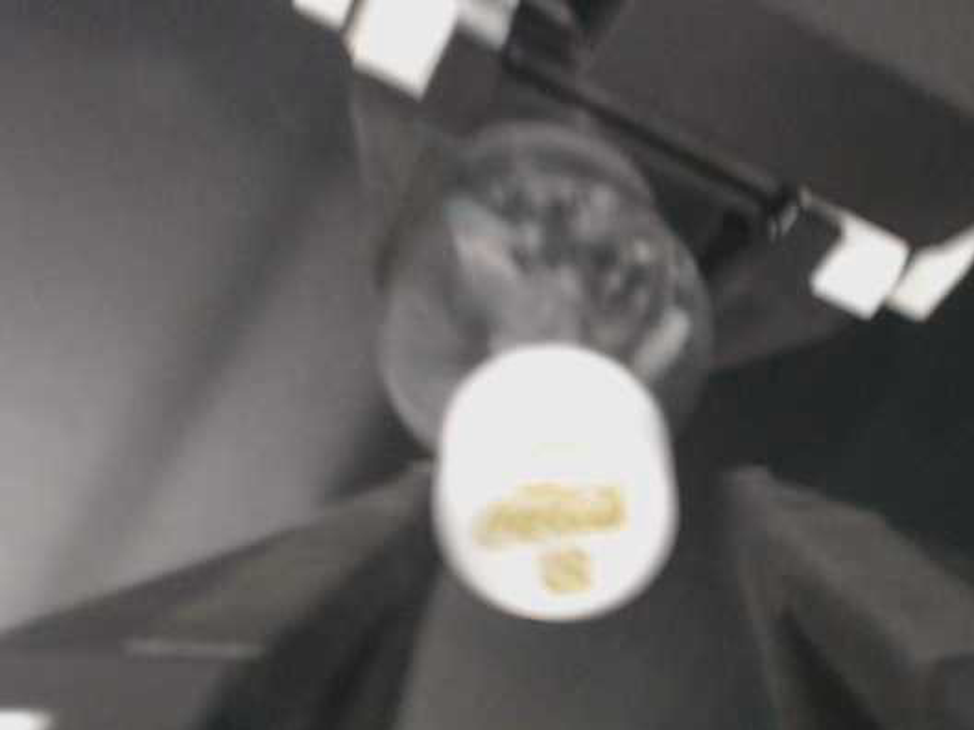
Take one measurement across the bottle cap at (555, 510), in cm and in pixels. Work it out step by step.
Real size ≈ 4.0 cm
Edges: (555, 343), (555, 620)
Size in the image = 620 - 343 = 277 px
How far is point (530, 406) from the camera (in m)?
0.158
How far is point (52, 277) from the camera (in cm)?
34.2
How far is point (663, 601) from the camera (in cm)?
38.3
